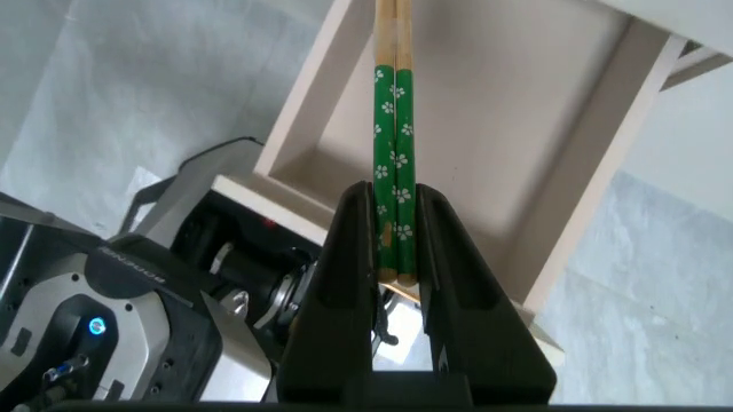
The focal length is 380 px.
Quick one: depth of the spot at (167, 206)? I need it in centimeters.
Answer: Around 77.1 centimeters
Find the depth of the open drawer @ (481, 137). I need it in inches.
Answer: Around 21.7 inches
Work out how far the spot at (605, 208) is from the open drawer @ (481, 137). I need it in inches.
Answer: Around 21.6 inches
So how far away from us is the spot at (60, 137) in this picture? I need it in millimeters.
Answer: Around 1108 millimeters
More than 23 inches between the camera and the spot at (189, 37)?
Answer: Yes
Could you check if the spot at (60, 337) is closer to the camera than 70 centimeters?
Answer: Yes
